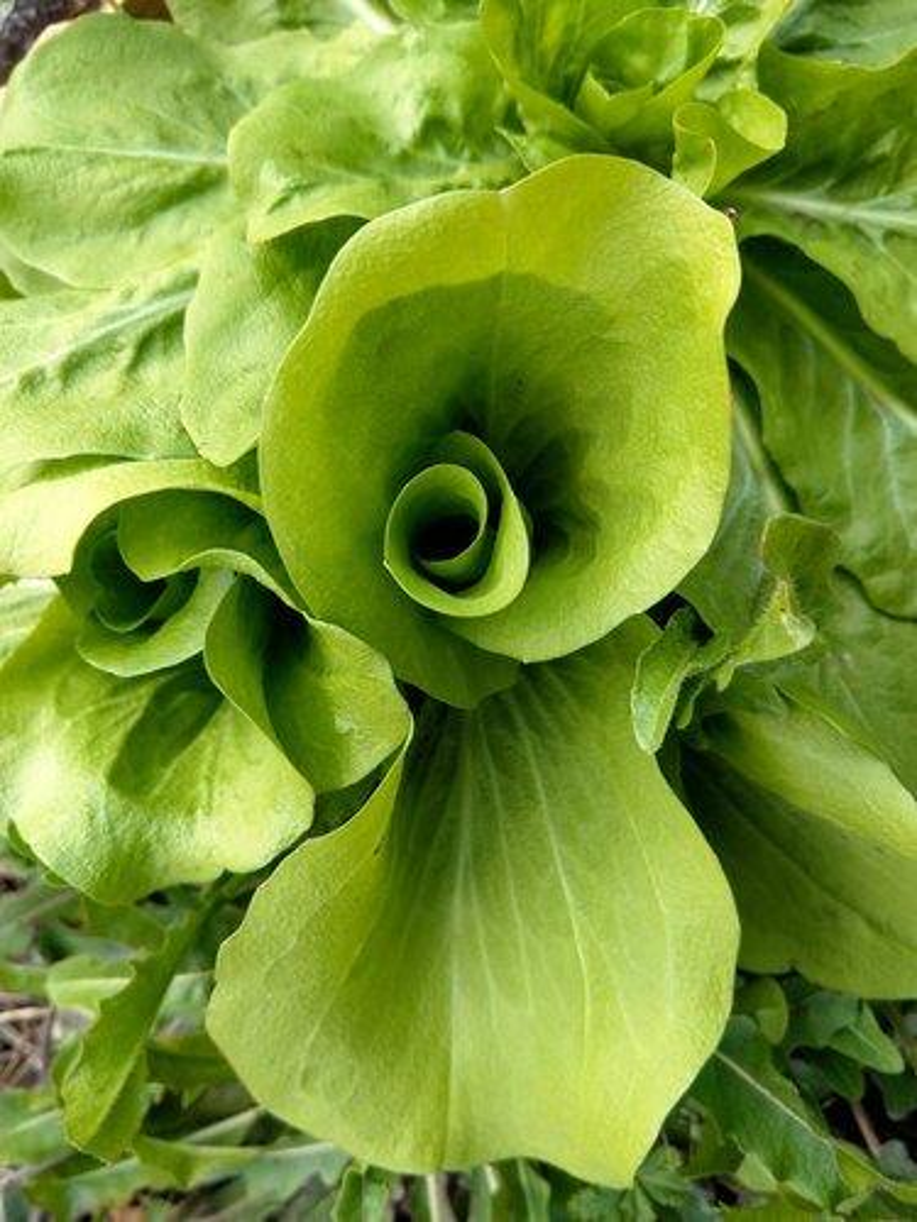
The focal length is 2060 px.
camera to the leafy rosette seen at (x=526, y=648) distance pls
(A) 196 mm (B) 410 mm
B
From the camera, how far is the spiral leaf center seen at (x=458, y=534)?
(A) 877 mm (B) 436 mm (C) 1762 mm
B
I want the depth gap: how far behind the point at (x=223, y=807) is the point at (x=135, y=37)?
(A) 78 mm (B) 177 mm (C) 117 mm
A
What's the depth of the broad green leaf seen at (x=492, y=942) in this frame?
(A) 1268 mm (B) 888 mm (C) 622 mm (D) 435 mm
D
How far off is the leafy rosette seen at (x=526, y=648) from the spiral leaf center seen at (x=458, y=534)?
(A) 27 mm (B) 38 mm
B
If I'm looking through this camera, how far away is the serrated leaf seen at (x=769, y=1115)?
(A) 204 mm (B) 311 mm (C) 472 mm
C
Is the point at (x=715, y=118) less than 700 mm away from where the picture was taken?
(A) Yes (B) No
A
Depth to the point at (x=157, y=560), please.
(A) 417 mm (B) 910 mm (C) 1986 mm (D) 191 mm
A
